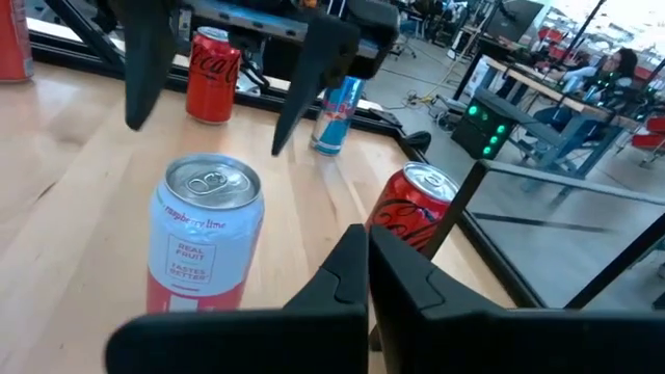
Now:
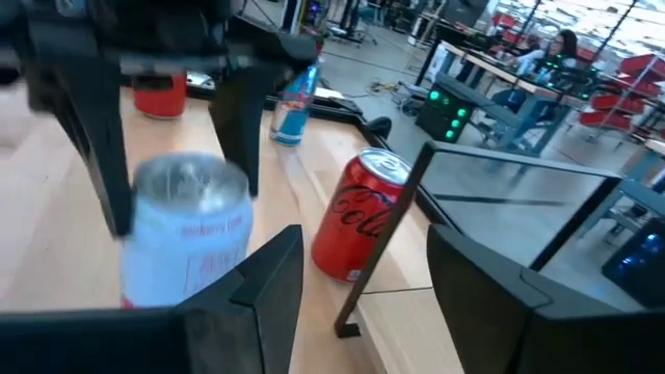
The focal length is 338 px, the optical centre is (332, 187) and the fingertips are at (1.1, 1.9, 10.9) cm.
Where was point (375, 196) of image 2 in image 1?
[418, 211]
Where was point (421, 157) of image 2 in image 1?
[470, 175]
